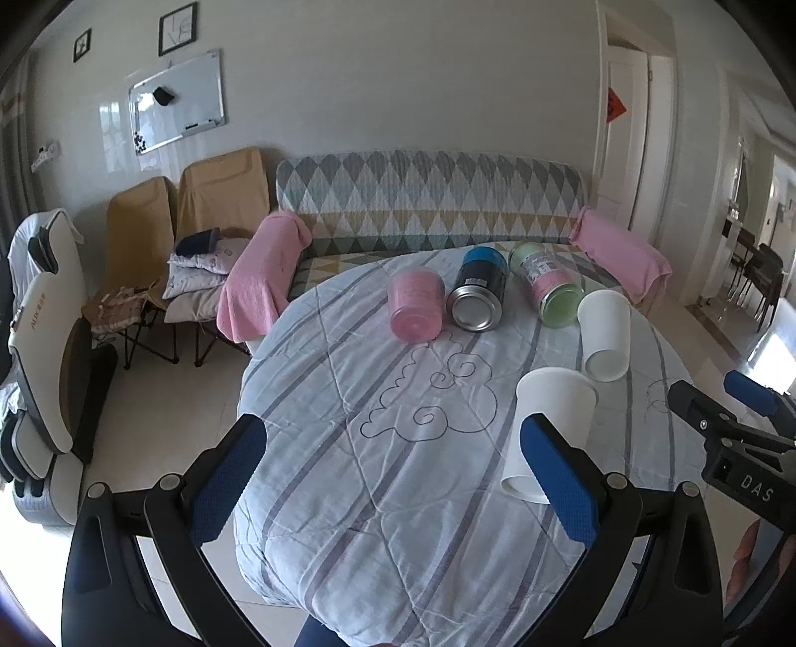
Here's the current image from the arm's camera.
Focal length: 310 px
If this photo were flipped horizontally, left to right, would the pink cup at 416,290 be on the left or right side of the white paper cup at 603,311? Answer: right
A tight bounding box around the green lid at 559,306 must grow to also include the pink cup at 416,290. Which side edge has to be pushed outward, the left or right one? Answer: left
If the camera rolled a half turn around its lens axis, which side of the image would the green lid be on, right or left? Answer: left
